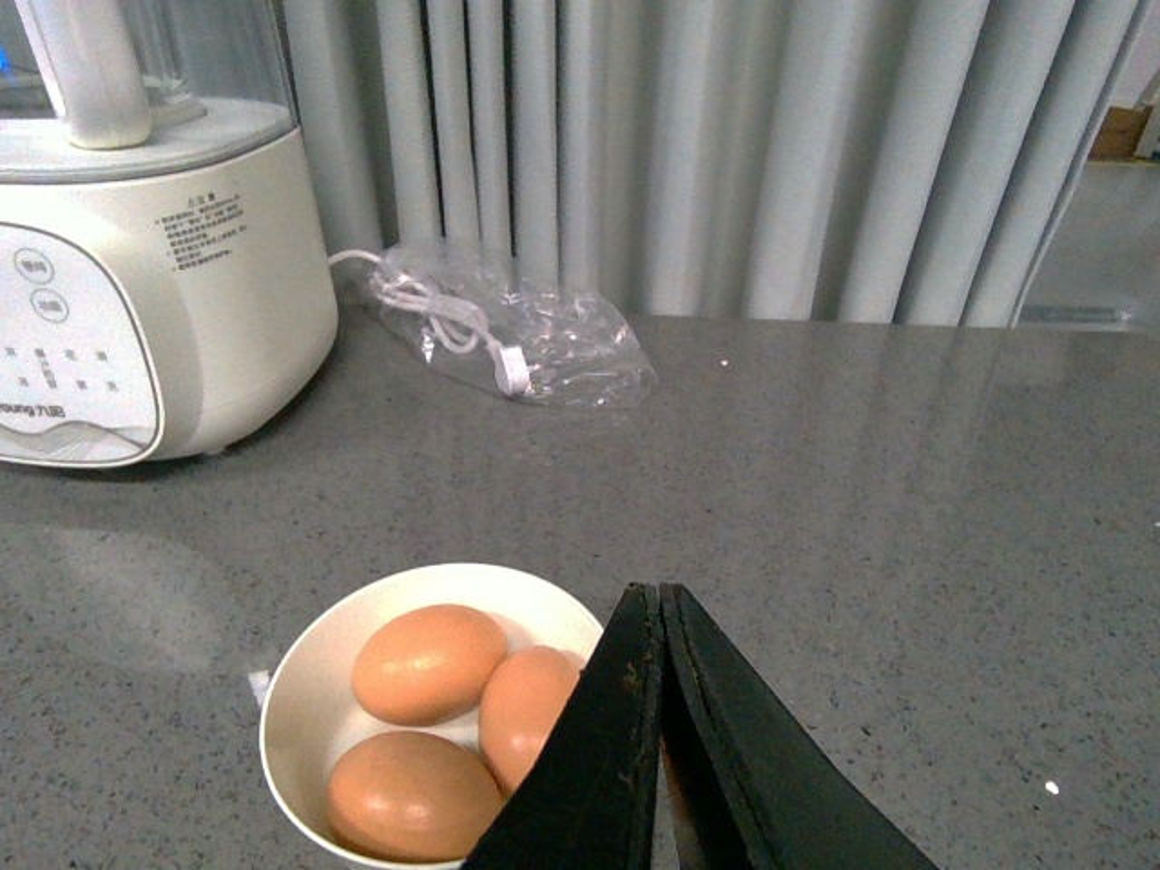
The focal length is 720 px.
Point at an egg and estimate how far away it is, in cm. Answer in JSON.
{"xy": [421, 671], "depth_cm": 25.8}
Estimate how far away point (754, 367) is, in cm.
55.2
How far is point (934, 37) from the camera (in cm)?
50.3
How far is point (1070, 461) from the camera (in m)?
0.450
